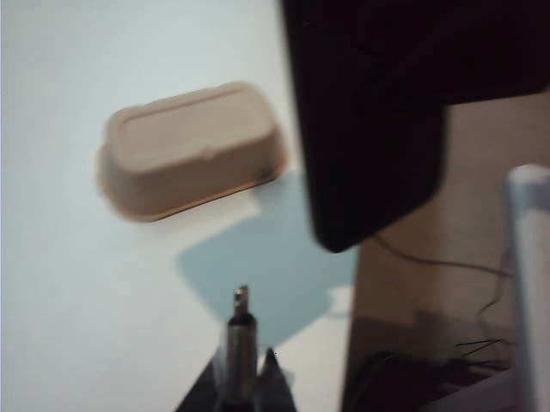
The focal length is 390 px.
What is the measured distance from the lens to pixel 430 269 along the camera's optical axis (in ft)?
4.05

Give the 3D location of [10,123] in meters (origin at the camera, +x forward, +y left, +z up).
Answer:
(0.403, 0.280, 0.087)

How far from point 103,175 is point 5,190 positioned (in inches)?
3.38

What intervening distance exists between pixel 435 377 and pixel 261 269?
0.76 metres

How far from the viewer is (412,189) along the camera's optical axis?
0.20 meters

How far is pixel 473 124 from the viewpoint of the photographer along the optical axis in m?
1.59

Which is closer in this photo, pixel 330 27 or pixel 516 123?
pixel 330 27

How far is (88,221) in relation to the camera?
35.9 cm

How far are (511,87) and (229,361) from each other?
0.554 feet

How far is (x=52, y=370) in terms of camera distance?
295mm

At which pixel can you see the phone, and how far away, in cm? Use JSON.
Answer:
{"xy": [369, 120], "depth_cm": 17.4}

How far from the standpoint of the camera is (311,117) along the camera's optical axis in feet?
0.52

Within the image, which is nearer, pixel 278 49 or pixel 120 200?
pixel 120 200

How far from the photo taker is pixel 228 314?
13.08 inches

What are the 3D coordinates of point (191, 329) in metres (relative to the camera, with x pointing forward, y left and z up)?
(0.323, 0.075, -0.101)

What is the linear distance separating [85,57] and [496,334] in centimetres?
122.8

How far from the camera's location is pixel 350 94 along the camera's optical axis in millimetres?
164

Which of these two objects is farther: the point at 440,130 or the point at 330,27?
the point at 440,130

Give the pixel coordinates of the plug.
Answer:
[241, 320]
